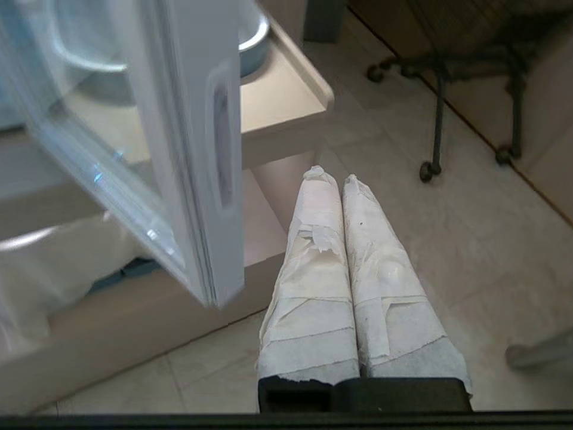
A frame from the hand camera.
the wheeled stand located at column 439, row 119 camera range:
1.67 m.
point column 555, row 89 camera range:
1.60 m.
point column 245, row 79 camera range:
0.69 m.
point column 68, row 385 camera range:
1.12 m.
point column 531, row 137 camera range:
1.78 m.
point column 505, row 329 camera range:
1.46 m.
